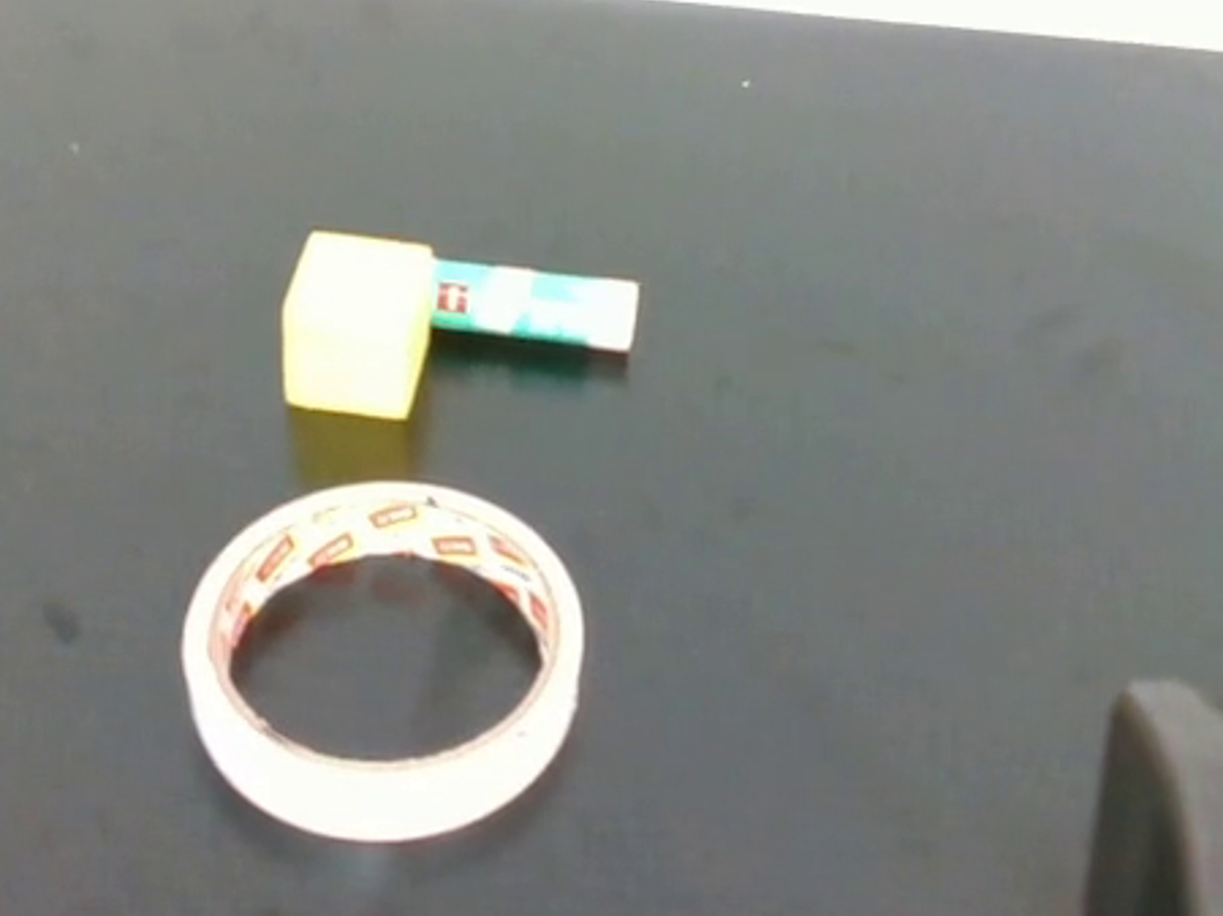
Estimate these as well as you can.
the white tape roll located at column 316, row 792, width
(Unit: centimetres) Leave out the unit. 9
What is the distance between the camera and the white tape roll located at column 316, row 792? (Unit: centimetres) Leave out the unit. 37
